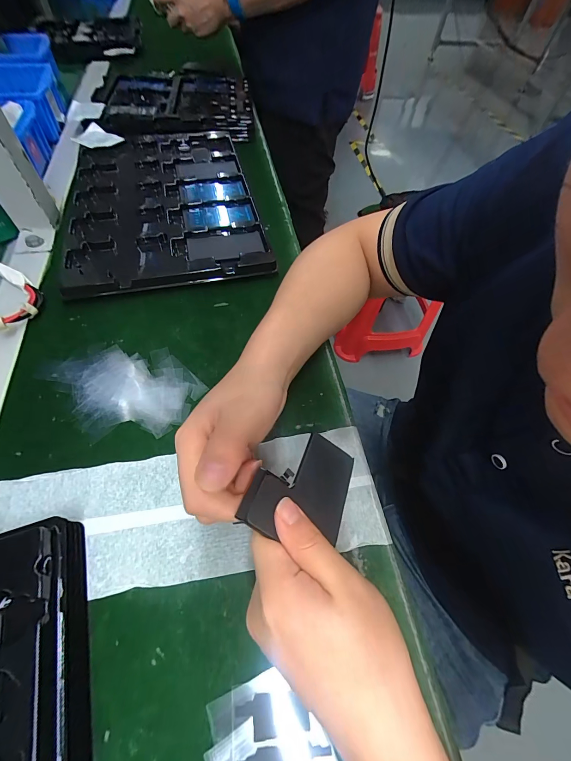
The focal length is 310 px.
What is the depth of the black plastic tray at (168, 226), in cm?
41.3
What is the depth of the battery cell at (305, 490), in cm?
19.2
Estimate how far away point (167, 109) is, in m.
0.541
